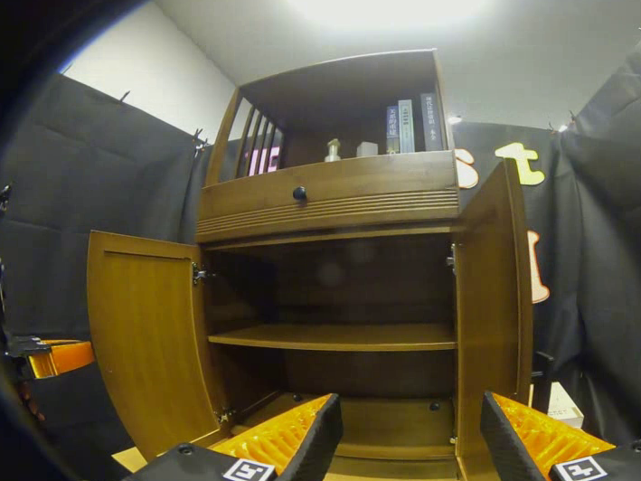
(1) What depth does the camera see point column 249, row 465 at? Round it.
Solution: I'd estimate 0.06 m.
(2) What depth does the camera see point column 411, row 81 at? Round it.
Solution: I'd estimate 0.71 m.
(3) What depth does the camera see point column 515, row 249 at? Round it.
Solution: I'd estimate 0.16 m.
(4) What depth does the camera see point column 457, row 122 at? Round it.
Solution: I'd estimate 1.24 m.
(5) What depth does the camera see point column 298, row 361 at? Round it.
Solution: I'd estimate 0.92 m.
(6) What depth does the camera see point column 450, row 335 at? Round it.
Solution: I'd estimate 0.48 m.
